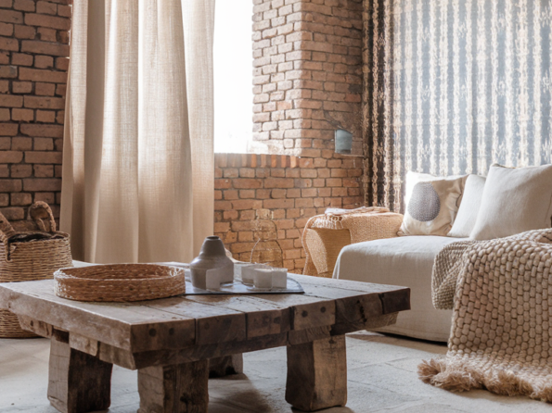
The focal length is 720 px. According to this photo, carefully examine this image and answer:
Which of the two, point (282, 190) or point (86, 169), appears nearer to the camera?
point (86, 169)

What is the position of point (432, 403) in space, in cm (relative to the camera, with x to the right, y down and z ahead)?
(51, 63, 232)

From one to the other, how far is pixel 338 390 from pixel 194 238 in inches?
88.7

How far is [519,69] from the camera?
4.29m

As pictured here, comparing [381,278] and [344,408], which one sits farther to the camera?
[381,278]

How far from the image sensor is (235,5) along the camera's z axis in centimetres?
530

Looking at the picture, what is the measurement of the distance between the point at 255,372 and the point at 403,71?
9.74 ft

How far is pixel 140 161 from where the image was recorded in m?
4.25

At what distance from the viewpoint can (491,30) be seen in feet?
14.6

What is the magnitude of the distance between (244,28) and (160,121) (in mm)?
1435

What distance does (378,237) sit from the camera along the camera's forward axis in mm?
4220

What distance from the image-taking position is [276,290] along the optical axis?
88.9 inches

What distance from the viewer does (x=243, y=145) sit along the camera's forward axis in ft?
16.9

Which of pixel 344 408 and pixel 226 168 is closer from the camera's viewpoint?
pixel 344 408

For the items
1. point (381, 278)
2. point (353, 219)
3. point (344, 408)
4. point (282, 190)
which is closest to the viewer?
point (344, 408)

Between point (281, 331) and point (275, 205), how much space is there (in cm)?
295

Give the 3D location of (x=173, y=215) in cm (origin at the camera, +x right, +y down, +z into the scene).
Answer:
(-59, 5, 423)

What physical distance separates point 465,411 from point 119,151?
255 centimetres

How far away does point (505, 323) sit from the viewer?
2753mm

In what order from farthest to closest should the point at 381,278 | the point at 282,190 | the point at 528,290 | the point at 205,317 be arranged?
the point at 282,190
the point at 381,278
the point at 528,290
the point at 205,317

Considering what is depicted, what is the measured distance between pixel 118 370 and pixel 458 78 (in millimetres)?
2978

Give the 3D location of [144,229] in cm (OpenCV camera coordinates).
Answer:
(-76, 13, 422)

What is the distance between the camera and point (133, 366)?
1.79 meters
